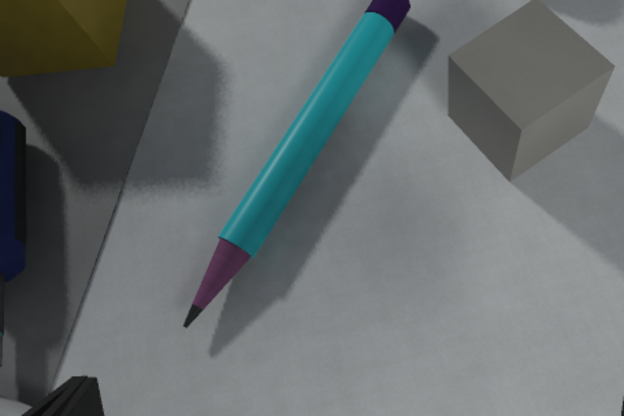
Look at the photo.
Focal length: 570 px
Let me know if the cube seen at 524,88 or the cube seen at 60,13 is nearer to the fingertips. cube seen at 524,88
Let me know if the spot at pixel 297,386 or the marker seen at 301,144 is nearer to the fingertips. spot at pixel 297,386
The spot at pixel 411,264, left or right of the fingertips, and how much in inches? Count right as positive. 0.7
